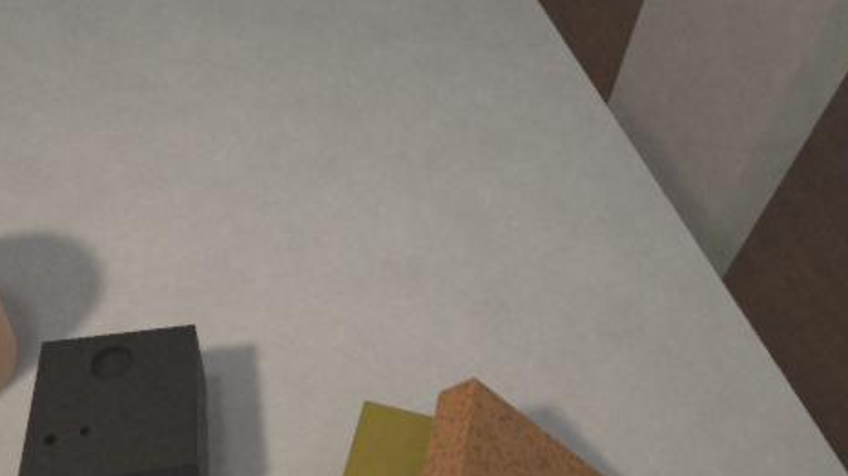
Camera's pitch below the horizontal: 44 deg
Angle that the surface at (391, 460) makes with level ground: 0 deg
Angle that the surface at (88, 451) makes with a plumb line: 90 deg
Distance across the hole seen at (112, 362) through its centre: 3 centimetres
